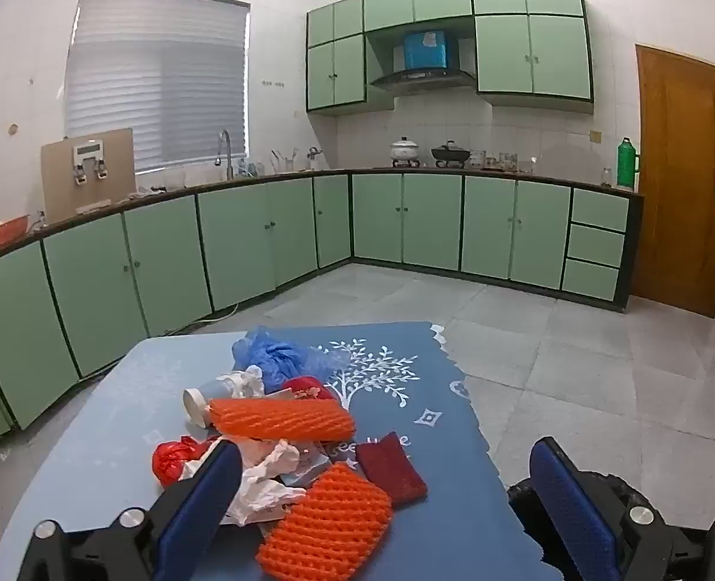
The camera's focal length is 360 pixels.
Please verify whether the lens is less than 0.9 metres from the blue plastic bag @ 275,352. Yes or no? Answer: Yes
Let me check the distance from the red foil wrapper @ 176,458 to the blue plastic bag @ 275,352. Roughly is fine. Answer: 0.2 metres
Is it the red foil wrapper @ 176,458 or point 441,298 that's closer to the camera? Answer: The red foil wrapper @ 176,458
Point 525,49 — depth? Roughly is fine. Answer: 1.8 metres
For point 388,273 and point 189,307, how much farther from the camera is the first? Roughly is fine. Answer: 0.8 metres
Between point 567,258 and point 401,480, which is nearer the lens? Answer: Point 401,480
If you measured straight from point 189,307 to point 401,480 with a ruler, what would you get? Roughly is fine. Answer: 1.8 metres
